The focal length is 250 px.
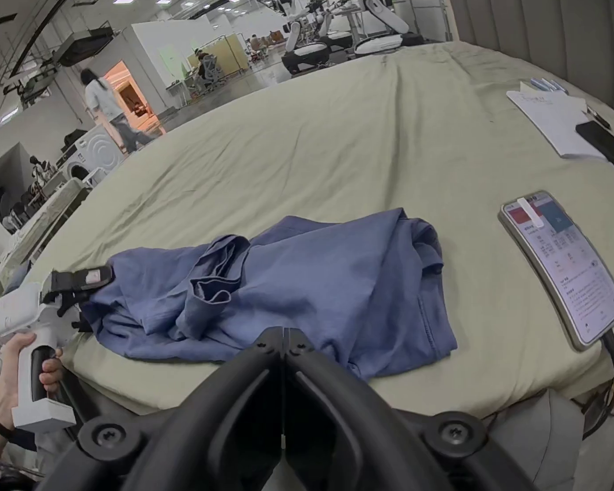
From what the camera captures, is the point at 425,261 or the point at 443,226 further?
the point at 443,226

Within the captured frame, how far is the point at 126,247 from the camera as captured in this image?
387mm

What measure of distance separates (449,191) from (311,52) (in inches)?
151.28

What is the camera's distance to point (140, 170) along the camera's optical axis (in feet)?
2.468

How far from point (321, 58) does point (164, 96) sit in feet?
17.316

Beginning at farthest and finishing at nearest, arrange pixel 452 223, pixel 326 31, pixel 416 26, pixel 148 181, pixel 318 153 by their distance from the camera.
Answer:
pixel 326 31 > pixel 416 26 > pixel 148 181 > pixel 318 153 > pixel 452 223

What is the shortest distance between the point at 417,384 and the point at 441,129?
0.336 m

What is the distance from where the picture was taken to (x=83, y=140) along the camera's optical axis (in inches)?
73.30

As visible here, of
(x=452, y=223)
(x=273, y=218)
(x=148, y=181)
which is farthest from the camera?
(x=148, y=181)

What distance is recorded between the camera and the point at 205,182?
0.444m

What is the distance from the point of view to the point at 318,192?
31.0cm

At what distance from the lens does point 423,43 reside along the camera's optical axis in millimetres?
1740

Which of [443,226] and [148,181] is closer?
[443,226]

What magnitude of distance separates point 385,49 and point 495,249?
247.0 centimetres

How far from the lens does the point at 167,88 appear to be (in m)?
5.426

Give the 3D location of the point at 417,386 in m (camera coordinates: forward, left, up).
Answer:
(0.144, -0.075, -0.094)

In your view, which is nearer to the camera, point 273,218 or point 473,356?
point 473,356

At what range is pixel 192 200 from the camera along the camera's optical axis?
412mm

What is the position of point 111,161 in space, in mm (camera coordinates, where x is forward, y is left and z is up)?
(2276, 2324, 982)

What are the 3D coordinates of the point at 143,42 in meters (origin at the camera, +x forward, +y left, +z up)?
(4.334, 4.403, 5.584)

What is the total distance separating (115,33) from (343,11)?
677.5cm

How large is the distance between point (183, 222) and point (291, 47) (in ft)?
12.906

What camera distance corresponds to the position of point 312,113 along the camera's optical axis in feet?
1.669
